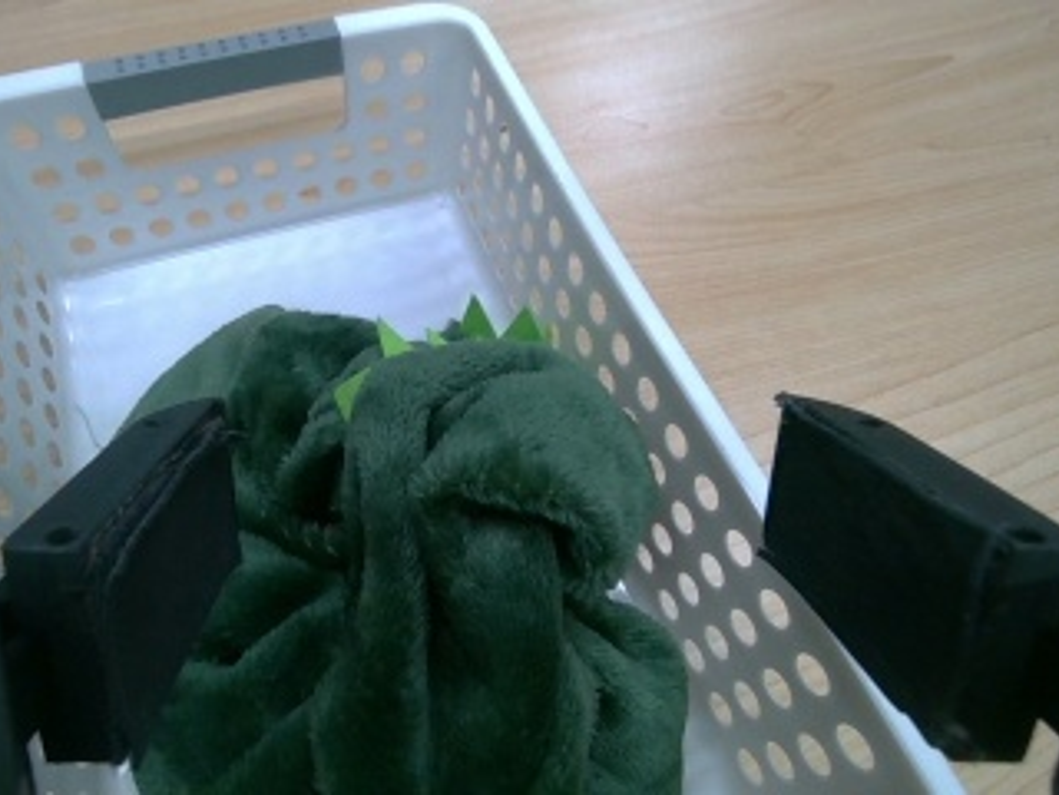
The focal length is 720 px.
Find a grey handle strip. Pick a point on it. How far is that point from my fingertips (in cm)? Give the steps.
Where the fingertips would meet: pixel (488, 445), depth ≈ 11.4 cm
Grey handle strip: pixel (226, 67), depth ≈ 22.4 cm
Forward = object depth − fingertip depth = 22.4 − 11.4 = 11.0 cm
Right of the fingertips ≈ -7.2 cm
Down from the fingertips ≈ -11.1 cm
Straight-line distance = √(forward² + right² + down²) = √(11.0² + (-7.2)² + (-11.1)²) = 17.2 cm
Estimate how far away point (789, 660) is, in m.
0.15
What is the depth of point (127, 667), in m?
0.07
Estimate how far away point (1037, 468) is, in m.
0.24
